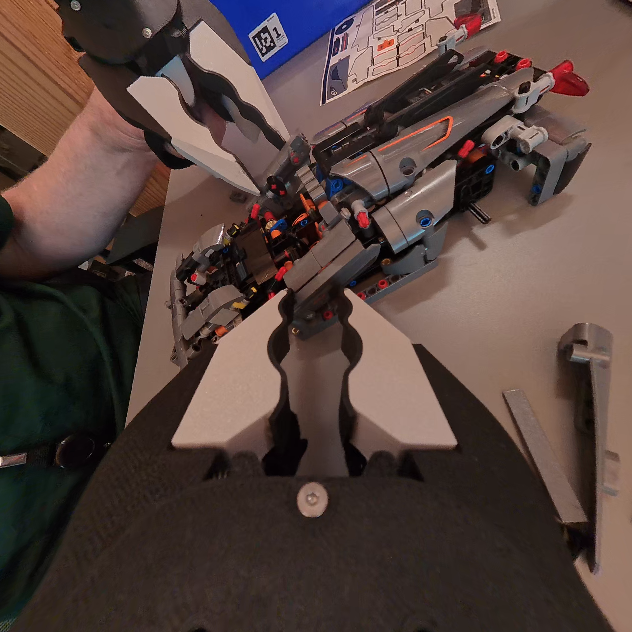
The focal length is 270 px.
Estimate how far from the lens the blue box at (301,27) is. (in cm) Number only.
32.6
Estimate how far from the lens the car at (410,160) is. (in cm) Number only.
13.2
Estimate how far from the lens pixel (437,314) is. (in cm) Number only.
15.3
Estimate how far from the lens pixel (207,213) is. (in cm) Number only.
30.5
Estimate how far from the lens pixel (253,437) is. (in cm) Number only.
6.6
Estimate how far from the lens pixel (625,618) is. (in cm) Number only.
9.0
